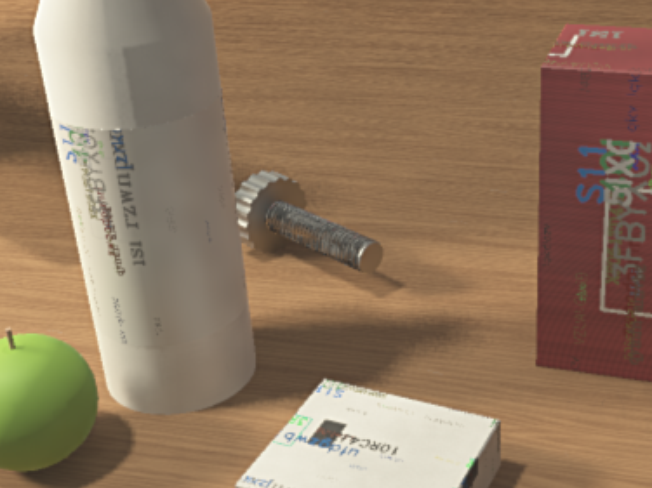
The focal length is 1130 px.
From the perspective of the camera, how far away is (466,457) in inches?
18.48

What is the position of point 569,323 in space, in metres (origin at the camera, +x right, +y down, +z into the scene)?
(0.119, 0.039, 0.548)

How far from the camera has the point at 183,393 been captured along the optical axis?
1.814 feet

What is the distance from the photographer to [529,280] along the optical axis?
64.2cm

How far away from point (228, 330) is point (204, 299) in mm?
26

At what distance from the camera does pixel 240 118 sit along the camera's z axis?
0.889m

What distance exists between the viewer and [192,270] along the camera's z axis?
1.722 feet

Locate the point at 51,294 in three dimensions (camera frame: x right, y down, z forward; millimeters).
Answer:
(-159, 29, 671)

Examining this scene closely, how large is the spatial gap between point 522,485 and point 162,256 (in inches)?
7.48

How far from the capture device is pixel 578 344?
552 millimetres

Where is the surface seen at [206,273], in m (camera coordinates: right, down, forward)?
(-0.055, 0.014, 0.530)

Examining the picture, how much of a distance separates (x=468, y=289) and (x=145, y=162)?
0.223 m

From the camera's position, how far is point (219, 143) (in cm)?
51.8

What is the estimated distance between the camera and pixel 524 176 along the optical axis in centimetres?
76.3

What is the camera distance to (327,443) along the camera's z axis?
19.12 inches
